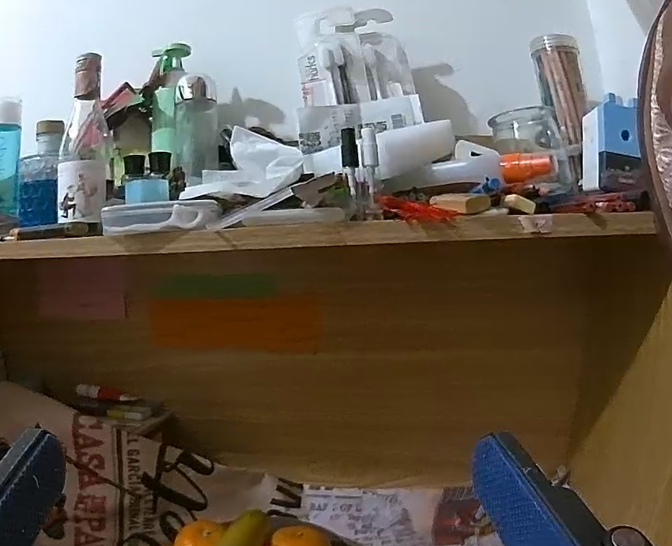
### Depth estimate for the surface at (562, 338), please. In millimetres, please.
512 mm.

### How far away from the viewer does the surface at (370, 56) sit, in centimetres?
46.9 cm.

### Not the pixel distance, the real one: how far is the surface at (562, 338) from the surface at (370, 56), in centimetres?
36.7 cm.

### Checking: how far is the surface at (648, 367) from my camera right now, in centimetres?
35.0 cm.

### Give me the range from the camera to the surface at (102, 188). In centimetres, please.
37.6 cm.

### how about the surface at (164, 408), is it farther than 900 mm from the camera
Nope.

